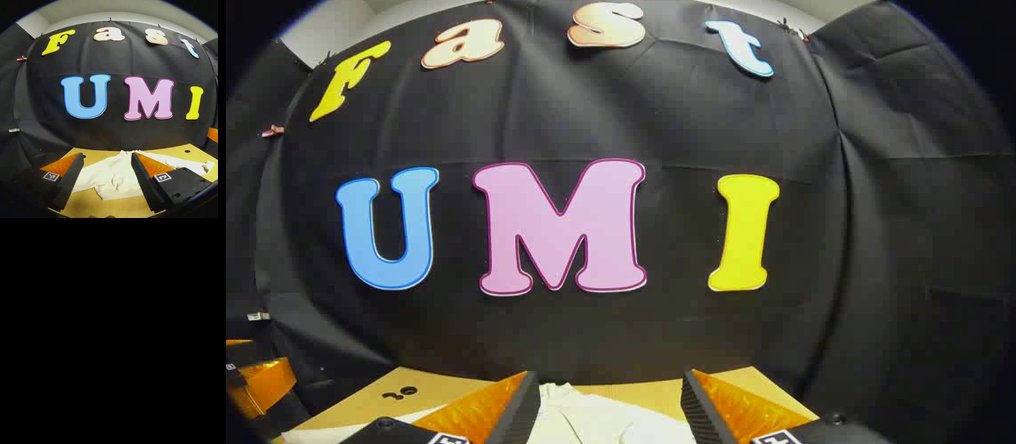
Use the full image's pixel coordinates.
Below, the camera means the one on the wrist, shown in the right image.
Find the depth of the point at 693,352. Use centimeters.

64.4 cm

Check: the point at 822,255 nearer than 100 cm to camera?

yep

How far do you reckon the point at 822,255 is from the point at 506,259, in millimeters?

808 mm

